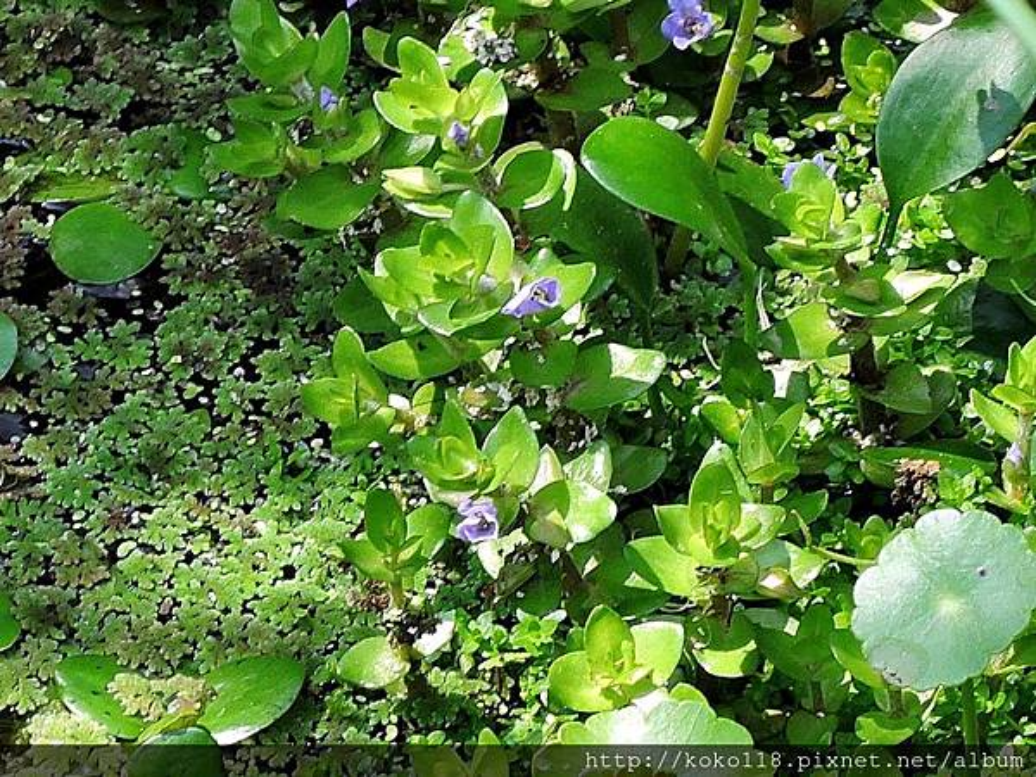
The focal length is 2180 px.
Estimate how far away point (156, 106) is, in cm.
63.2
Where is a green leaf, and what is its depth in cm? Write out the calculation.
Pixel: (655, 727)
Endpoints: (560, 732), (746, 729)
Size in the image = √((746 - 560)² + (732 - 729)²) = 186 px
Actual size ≈ 3.7 cm
Distance from the camera = focal length × actual size / size in the image = 2180 × 3.7 / 186 = 43.4 cm
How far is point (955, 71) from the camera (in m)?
0.52
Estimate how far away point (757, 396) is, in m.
0.50
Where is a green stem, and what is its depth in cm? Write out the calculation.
Pixel: (969, 713)
Endpoints: (967, 681), (971, 746)
Size in the image = √((971 - 967)² + (746 - 681)²) = 65 px
Actual size ≈ 1.4 cm
Distance from the camera = focal length × actual size / size in the image = 2180 × 1.4 / 65 = 47.0 cm
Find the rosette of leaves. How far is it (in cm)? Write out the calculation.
Pixel: (192, 722)
Endpoints: (68, 707), (294, 701)
Size in the image = √((294 - 68)² + (707 - 701)²) = 226 px
Actual size ≈ 5.1 cm
Distance from the camera = focal length × actual size / size in the image = 2180 × 5.1 / 226 = 49.2 cm
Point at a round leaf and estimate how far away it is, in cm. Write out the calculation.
Pixel: (101, 244)
Endpoints: (50, 239), (157, 251)
Size in the image = √((157 - 50)² + (251 - 239)²) = 108 px
Actual size ≈ 2.9 cm
Distance from the camera = focal length × actual size / size in the image = 2180 × 2.9 / 108 = 58.5 cm
